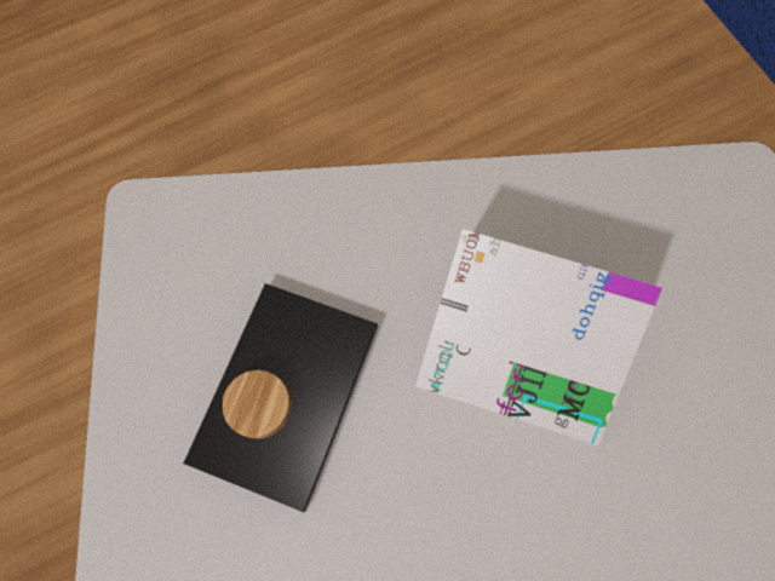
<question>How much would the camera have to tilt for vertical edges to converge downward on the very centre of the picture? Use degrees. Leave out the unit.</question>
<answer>18</answer>
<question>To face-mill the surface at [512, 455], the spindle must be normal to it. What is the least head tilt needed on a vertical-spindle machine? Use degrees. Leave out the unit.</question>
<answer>0</answer>
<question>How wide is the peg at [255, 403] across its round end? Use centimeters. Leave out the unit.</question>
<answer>2.9</answer>
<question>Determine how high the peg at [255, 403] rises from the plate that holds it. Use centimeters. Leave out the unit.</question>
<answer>0.9</answer>
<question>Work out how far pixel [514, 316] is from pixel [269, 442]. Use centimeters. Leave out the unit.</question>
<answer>12.2</answer>
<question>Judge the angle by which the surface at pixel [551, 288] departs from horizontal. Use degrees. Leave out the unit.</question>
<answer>34</answer>
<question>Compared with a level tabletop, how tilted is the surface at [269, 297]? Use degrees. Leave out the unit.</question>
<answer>0</answer>
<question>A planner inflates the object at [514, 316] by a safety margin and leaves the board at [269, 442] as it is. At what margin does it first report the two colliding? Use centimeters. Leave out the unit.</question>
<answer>2.5</answer>
